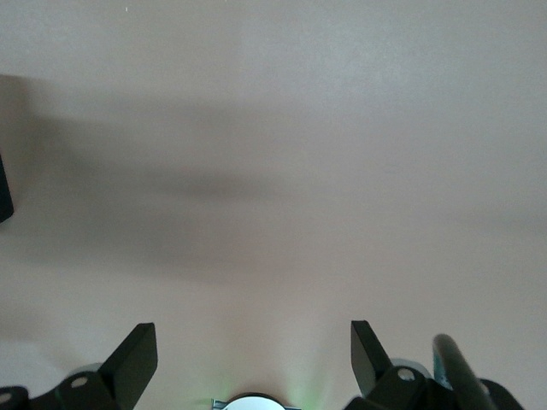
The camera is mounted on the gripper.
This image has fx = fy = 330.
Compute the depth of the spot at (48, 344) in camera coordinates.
About 635 mm

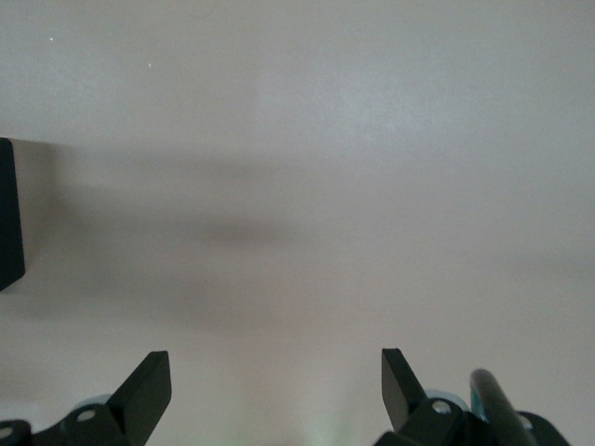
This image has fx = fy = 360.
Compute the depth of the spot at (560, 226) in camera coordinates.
About 548 mm

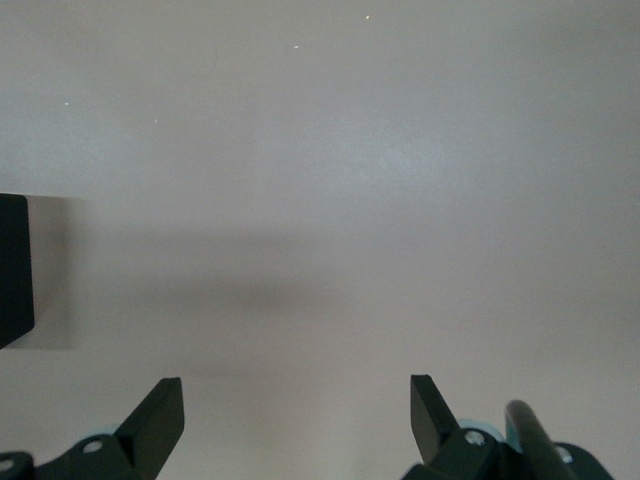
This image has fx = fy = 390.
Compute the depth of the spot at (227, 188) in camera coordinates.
About 600 mm

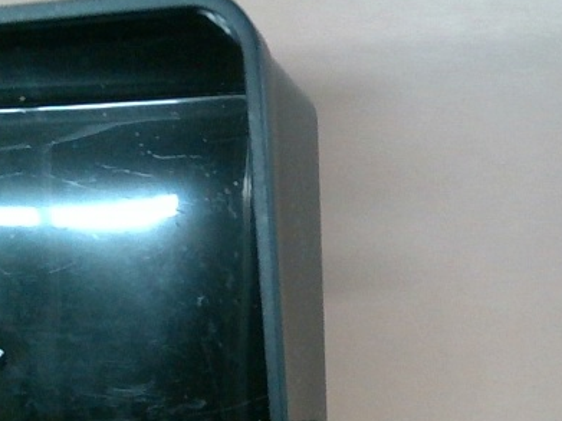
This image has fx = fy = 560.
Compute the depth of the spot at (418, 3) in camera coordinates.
About 304 mm

